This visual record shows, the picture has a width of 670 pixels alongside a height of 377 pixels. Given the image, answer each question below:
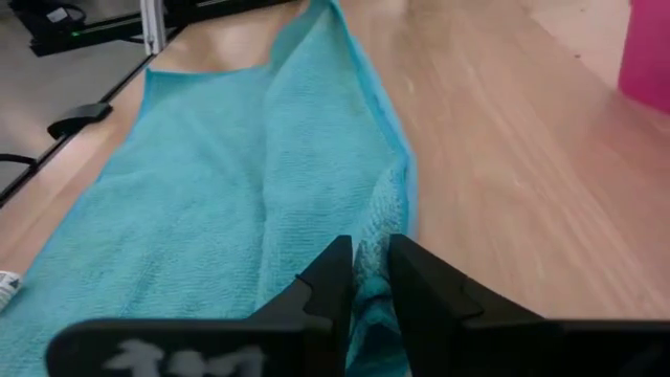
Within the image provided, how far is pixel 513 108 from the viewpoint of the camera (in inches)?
8.24

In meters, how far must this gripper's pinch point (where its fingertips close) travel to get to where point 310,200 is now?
0.07

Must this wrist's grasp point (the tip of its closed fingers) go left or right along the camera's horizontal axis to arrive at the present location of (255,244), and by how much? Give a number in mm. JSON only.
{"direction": "left", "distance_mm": 50}

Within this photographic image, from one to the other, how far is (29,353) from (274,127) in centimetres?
16.2

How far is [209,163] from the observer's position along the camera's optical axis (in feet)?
0.76

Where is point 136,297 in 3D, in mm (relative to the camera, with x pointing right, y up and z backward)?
(-95, -52, -162)

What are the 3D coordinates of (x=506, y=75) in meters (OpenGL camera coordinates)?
(0.120, 0.081, -0.237)

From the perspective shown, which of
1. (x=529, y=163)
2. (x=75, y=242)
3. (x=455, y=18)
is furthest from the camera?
(x=455, y=18)

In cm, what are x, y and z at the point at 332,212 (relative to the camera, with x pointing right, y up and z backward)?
(-0.1, -1.0, -16.5)

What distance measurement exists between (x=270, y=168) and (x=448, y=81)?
5.83 inches

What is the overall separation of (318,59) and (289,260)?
0.542 feet

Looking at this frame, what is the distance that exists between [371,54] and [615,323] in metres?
0.30

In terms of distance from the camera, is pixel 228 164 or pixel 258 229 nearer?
pixel 258 229

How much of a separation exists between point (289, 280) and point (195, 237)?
7.2cm

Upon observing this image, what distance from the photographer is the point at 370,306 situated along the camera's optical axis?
0.10m

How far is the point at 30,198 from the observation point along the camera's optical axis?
24.8 centimetres

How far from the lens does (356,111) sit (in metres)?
0.22

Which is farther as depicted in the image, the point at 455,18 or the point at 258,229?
the point at 455,18

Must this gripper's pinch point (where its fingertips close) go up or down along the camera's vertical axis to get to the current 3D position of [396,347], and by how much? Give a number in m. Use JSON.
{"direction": "down", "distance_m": 0.035}

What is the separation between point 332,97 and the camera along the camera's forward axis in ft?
0.75

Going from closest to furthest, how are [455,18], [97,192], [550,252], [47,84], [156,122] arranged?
[550,252] → [97,192] → [156,122] → [455,18] → [47,84]

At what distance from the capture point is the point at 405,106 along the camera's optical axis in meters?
0.23

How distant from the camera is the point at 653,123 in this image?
17.6 centimetres

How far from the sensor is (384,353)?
115mm

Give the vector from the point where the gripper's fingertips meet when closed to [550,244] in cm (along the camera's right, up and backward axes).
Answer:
(7.8, -0.4, -3.0)

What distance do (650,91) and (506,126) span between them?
0.07 metres

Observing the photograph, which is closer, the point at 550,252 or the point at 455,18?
the point at 550,252
